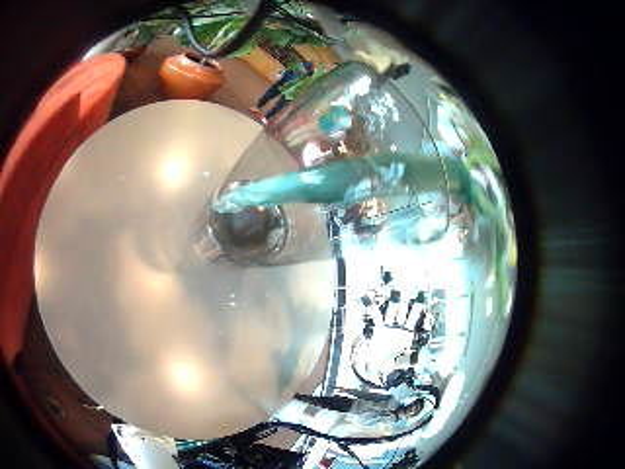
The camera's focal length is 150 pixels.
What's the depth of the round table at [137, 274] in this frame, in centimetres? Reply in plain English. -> The round table at [137, 274] is at a depth of 15.3 centimetres.
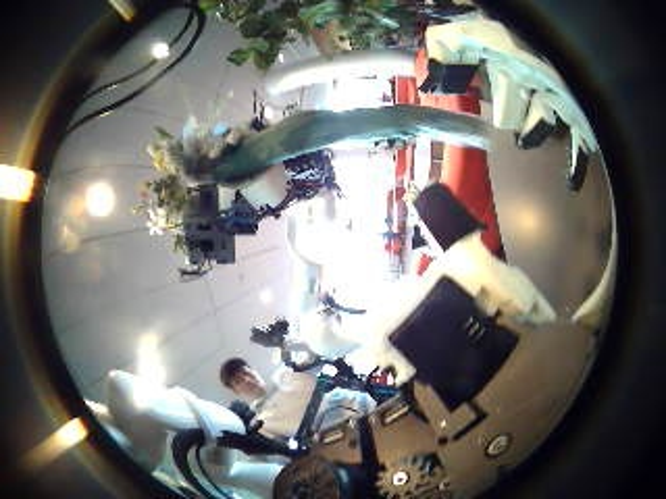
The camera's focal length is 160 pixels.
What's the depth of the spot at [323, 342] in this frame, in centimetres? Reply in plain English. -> The spot at [323, 342] is at a depth of 36.5 centimetres.
